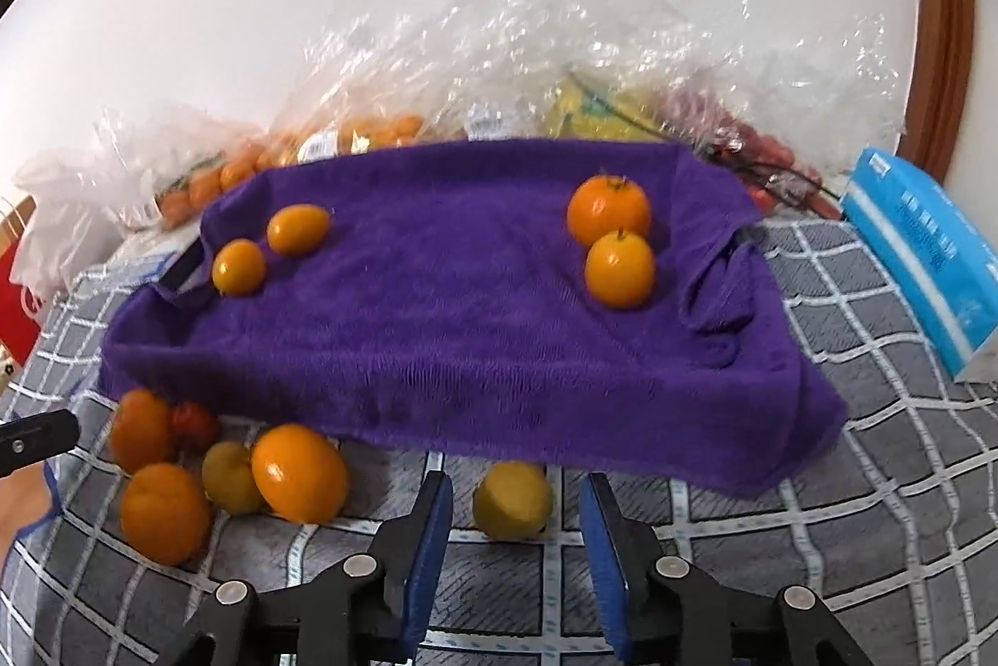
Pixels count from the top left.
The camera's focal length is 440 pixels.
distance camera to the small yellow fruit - 122 millimeters
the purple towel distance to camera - 193 millimeters
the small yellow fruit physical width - 24 millimeters
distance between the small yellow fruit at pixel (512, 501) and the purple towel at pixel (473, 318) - 96 millimeters
